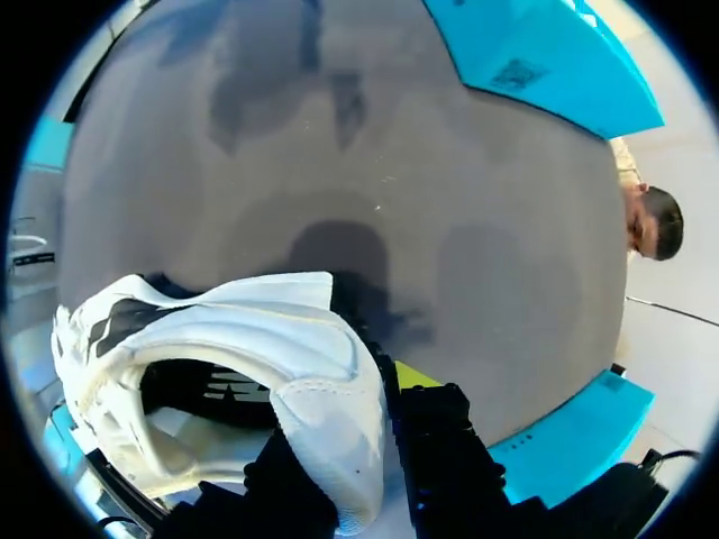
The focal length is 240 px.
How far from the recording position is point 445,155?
0.16 m

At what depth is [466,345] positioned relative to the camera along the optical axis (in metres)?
0.19

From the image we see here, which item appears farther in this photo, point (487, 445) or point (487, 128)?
point (487, 445)

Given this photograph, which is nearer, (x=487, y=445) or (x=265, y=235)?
(x=265, y=235)

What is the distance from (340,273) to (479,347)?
0.14 metres

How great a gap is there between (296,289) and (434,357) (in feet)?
0.42

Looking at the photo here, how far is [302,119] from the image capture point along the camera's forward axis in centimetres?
14.3

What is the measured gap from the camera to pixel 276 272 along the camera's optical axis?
157 mm

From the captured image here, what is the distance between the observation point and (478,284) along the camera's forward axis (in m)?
0.18

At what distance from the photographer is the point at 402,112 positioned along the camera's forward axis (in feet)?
0.50

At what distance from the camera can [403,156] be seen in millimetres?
159

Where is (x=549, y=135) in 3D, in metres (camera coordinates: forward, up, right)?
(0.175, 0.158, 0.196)

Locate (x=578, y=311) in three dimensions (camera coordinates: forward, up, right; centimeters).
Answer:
(21.2, -4.4, 25.1)

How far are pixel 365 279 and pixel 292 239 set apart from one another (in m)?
0.06

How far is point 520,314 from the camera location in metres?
0.19

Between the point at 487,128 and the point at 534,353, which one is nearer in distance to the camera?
the point at 487,128

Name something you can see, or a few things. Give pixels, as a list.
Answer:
- shoe [281, 359]

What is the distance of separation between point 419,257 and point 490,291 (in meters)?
0.07
